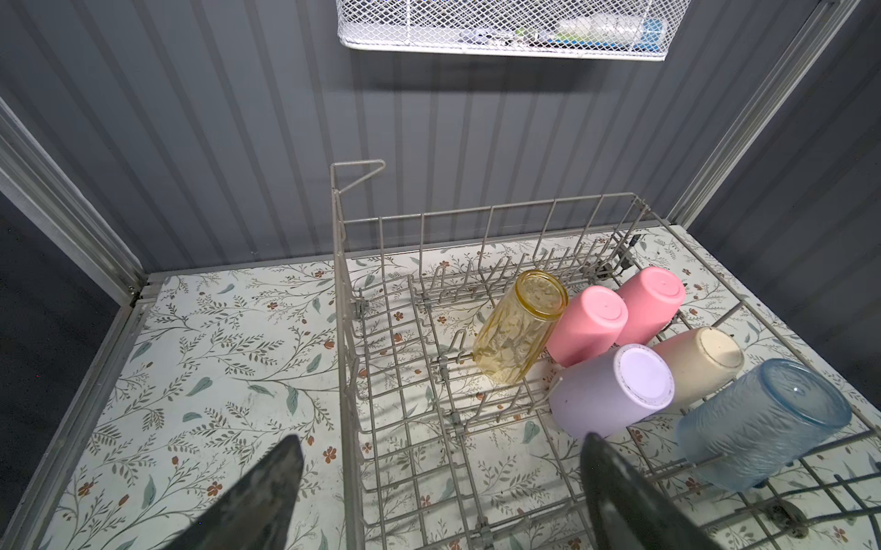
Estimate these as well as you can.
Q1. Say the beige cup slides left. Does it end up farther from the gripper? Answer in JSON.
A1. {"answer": false}

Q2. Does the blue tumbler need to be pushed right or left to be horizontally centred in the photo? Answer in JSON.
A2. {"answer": "left"}

